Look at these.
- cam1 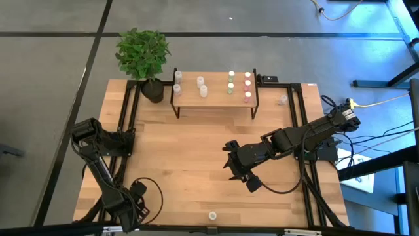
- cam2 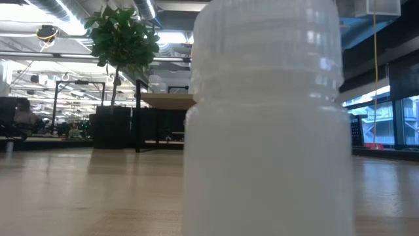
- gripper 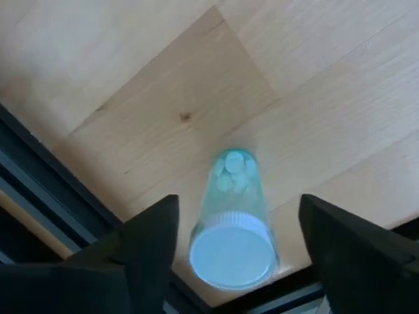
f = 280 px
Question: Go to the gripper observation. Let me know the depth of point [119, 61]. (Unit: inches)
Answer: 4.9 inches

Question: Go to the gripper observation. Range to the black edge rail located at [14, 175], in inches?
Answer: 5.1 inches

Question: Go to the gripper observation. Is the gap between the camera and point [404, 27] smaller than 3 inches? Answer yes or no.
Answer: No

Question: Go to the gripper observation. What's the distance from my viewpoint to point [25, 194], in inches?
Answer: 5.3 inches

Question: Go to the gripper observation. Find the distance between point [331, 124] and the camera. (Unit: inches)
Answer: 5.0 inches

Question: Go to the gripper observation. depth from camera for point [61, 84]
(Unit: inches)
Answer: 5.2 inches

